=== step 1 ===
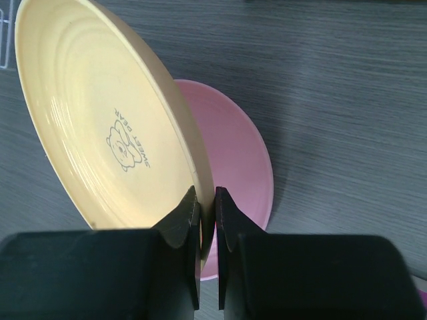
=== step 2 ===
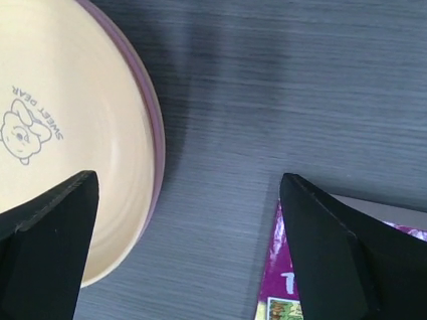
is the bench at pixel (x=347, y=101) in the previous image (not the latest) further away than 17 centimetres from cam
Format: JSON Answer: {"result": true}
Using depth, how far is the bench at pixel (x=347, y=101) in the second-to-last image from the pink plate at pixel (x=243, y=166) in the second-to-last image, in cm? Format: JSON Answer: {"result_cm": 10.7}
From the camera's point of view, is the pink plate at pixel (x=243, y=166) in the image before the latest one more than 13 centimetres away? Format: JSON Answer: {"result": true}
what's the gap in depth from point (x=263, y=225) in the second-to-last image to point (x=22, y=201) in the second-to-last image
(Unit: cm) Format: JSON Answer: {"result_cm": 17.2}
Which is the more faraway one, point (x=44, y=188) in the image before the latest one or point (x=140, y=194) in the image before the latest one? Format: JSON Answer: {"result": "point (x=44, y=188) in the image before the latest one"}
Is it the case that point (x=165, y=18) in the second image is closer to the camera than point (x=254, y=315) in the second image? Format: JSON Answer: {"result": true}
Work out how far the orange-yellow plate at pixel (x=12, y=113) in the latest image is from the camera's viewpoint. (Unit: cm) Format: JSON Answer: {"result_cm": 24.9}
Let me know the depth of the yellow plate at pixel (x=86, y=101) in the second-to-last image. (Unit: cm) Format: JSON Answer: {"result_cm": 19.1}
